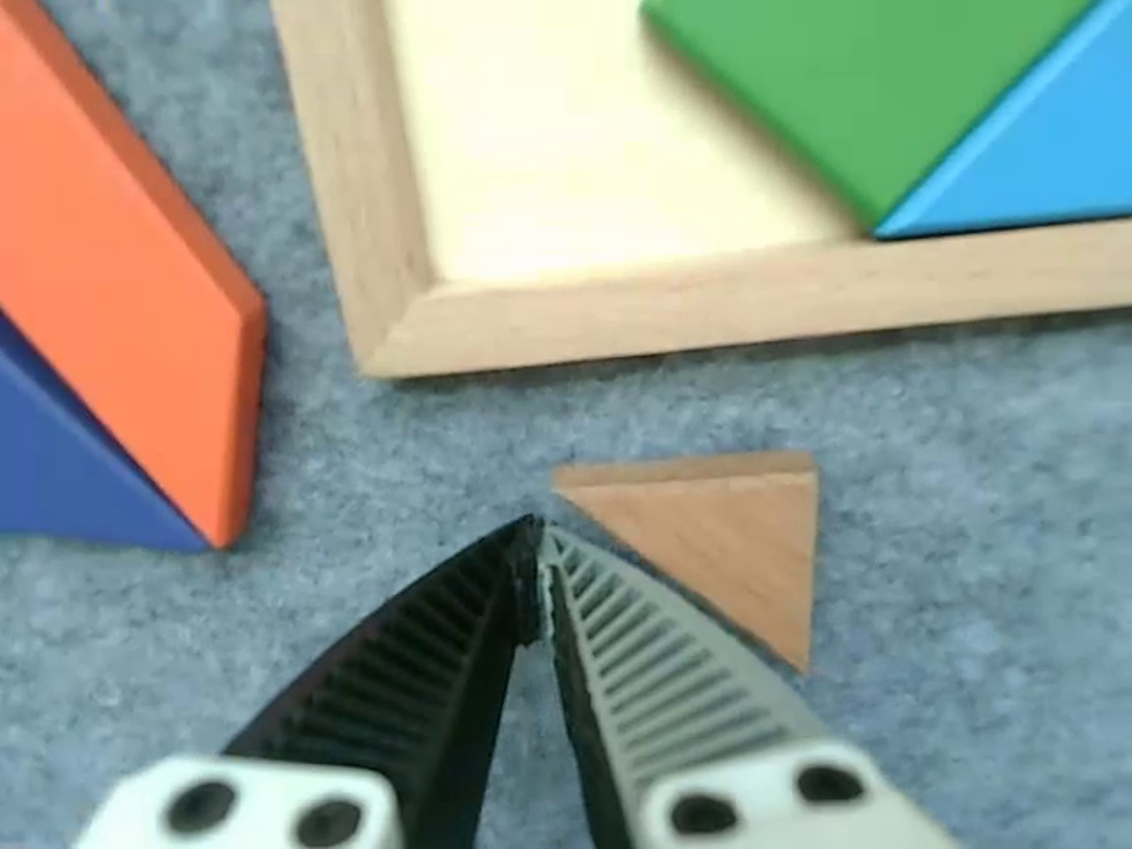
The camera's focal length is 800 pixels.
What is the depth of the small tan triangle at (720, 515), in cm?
11.2
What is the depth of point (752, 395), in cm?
10.8
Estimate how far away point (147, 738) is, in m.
0.130
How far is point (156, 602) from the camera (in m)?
0.121
